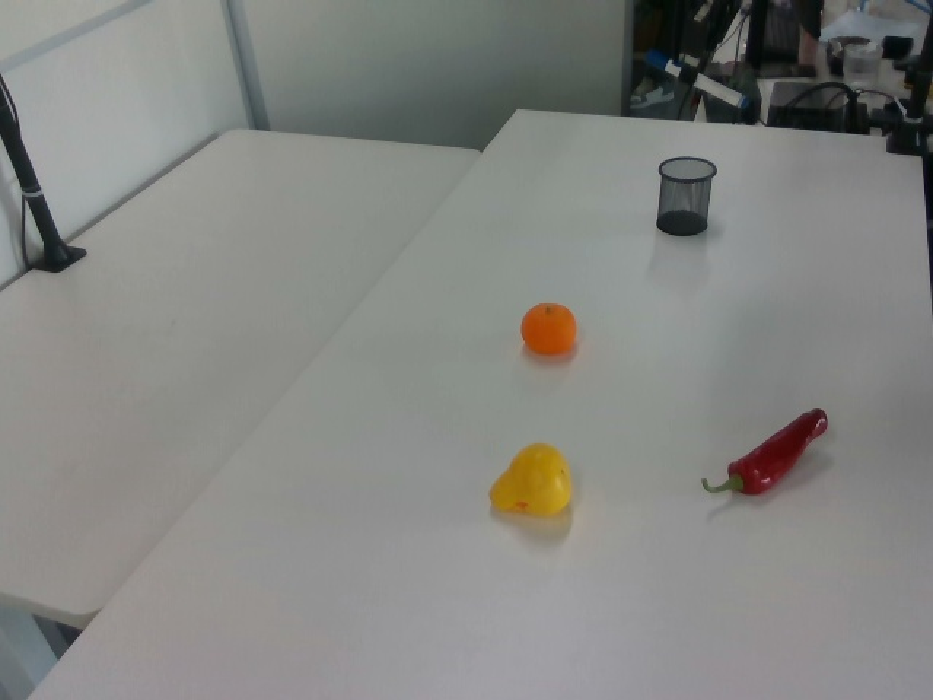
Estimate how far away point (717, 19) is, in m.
1.049
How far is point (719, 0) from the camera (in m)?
1.025
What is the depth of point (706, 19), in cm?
102.3
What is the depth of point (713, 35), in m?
1.066
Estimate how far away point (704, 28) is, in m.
1.025
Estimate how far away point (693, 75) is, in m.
1.103
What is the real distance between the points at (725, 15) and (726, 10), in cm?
0.5
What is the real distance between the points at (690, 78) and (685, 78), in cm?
0.6
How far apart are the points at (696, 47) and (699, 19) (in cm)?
4.8
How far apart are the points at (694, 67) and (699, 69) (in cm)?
0.8
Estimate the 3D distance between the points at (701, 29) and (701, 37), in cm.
1.2
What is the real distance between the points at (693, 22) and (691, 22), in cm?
0.2
